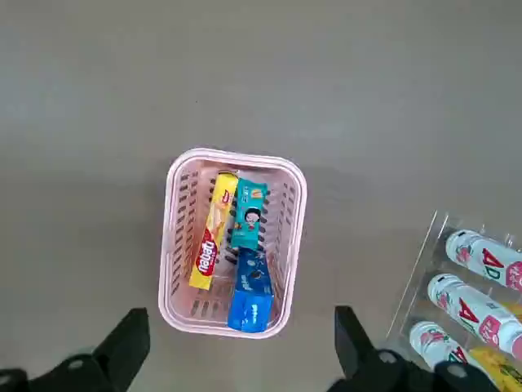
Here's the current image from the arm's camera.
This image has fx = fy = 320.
(1) Which is closer to the hand's fingertips, the pink basket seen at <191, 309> or the blue pack seen at <249, 314>?
1: the pink basket
2: the blue pack
Solution: 2
(2) Along the tool's pointing axis, how far past the tip is the teal packet?
1: 0.252 meters
2: 0.690 meters
3: 1.142 meters
4: 0.416 meters
Solution: 4
